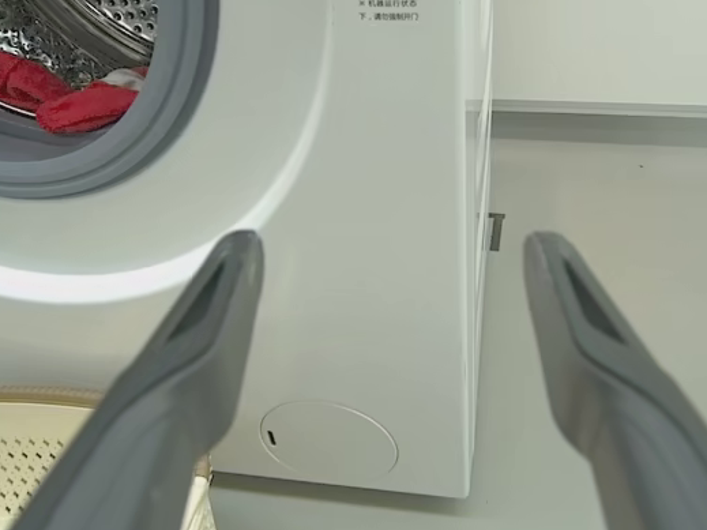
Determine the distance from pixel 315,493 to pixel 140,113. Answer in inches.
13.7 in.
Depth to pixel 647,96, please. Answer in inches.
35.1 in.
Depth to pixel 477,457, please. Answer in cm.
58.6 cm.
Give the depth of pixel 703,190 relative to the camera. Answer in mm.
858 mm.
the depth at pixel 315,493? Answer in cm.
57.0 cm.
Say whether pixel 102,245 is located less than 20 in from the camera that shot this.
Yes.
